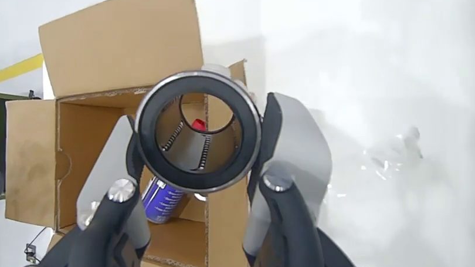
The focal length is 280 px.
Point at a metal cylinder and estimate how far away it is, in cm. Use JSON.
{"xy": [193, 159], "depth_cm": 12.6}
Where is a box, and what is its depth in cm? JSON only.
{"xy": [104, 54], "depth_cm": 40.1}
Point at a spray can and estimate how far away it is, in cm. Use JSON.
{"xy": [161, 198], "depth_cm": 47.3}
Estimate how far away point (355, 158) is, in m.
0.388
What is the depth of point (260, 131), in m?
0.104
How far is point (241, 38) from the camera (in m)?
0.487
